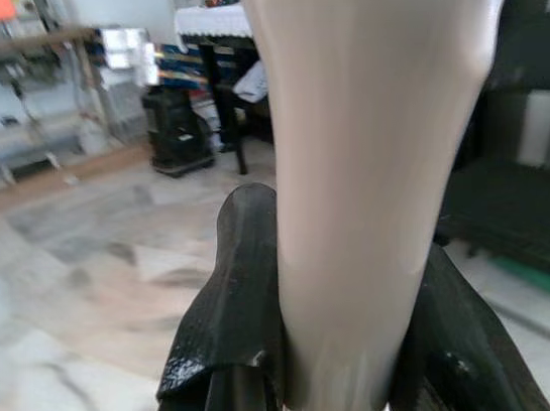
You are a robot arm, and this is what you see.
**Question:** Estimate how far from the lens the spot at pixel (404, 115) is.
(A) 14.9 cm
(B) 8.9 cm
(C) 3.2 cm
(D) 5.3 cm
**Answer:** (D)

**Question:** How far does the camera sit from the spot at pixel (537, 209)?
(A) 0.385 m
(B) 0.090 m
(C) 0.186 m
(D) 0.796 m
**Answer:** (D)

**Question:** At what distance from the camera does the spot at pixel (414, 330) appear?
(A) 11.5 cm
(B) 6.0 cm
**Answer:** (B)

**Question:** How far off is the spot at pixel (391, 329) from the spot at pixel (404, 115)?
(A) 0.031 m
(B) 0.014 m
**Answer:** (A)

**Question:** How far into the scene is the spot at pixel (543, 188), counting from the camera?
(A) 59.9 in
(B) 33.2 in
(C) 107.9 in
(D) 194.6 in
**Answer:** (B)

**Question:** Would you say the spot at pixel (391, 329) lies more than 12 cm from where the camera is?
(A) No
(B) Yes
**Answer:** (A)

